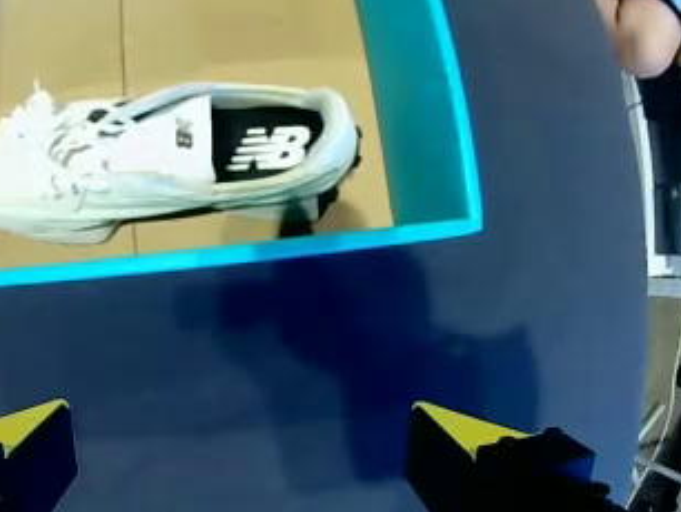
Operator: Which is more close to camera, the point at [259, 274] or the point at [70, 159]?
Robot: the point at [70, 159]
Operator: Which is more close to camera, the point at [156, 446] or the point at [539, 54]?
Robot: the point at [156, 446]
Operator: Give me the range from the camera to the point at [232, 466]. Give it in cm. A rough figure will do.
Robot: approx. 37 cm
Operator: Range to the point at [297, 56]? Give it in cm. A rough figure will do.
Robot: approx. 37 cm
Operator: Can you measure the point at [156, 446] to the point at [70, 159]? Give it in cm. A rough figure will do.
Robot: approx. 25 cm
